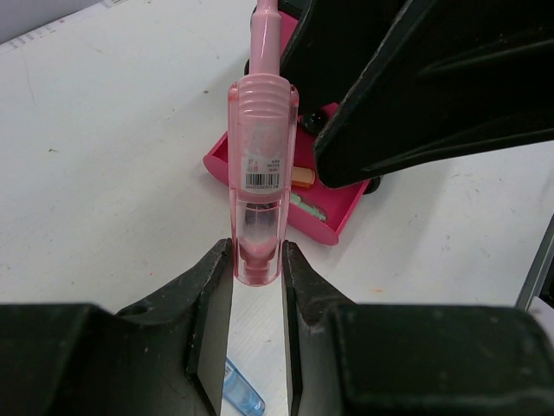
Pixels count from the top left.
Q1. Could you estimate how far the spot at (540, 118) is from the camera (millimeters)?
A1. 88 millimeters

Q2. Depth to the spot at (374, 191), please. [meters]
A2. 0.444 meters

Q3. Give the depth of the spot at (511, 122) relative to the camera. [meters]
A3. 0.090 meters

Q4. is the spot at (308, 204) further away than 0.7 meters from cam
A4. No

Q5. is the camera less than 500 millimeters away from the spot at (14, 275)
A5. Yes

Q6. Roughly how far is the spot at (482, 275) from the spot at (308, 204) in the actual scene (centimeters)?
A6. 23.7 centimeters

